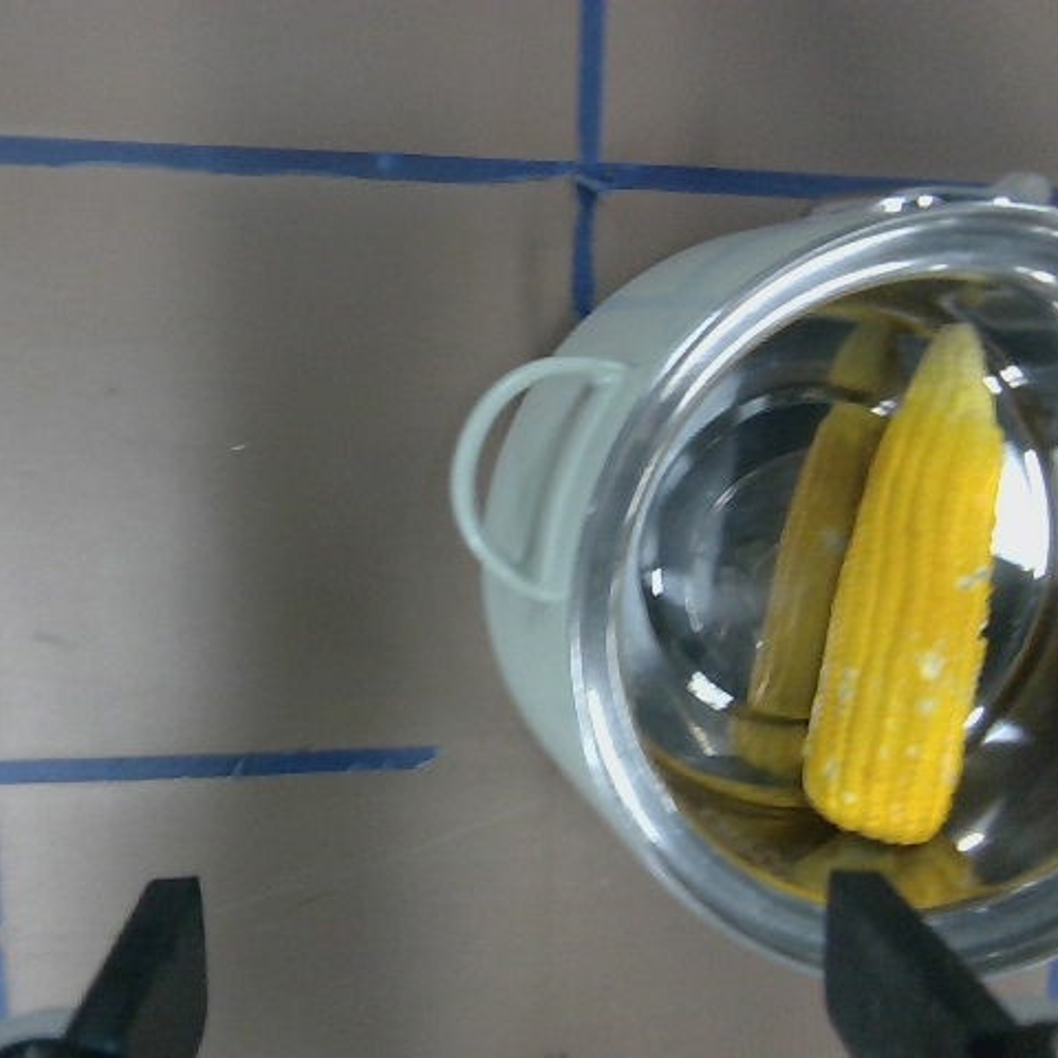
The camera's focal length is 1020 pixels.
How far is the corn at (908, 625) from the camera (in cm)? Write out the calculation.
Actual span: about 18.6 cm
Edges: (868, 836), (966, 327)
Apparent span = sqrt((966 - 868)^2 + (836 - 327)^2) = 518 px
Distance = focal length * actual span / apparent span = 1020 * 18.6 / 518 = 36.6 cm
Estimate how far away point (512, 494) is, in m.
0.390
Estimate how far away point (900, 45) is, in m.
0.422
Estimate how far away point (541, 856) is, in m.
0.458
